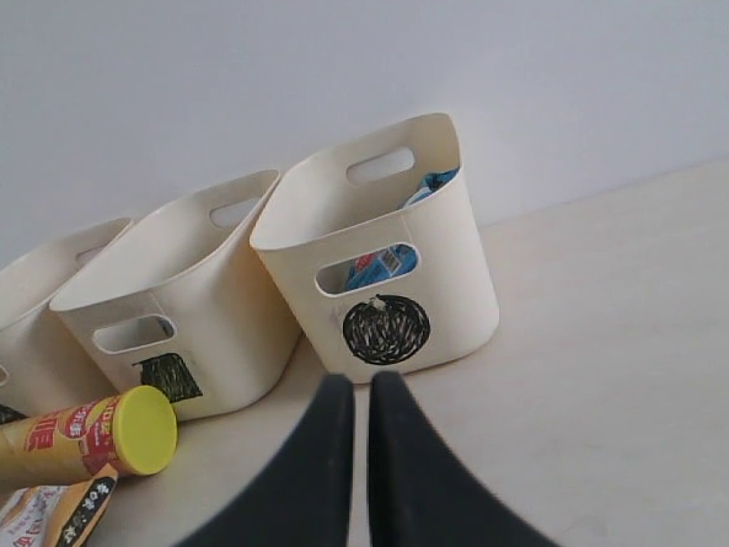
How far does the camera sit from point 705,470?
1.080 ft

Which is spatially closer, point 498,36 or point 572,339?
point 572,339

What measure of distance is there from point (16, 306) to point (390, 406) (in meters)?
0.732

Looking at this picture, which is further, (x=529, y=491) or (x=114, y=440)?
(x=114, y=440)

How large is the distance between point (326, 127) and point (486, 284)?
10.46 inches

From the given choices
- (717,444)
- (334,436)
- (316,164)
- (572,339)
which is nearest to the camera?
(334,436)

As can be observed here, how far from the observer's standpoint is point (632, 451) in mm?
356

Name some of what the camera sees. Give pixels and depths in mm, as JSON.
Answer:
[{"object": "circle-marked bin", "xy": [453, 267], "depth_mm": 451}]

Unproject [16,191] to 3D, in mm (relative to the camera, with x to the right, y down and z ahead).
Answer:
(-419, -100, 734)

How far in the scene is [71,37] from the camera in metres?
0.627

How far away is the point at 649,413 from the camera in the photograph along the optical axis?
0.374 m

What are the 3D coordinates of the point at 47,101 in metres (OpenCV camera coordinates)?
(-0.350, -0.190, 0.669)

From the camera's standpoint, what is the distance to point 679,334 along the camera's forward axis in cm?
42.1

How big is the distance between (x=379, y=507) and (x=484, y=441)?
1.097 feet

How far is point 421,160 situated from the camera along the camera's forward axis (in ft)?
2.083

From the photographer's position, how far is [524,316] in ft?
1.659

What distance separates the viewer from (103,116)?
0.669 metres

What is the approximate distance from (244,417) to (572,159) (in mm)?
412
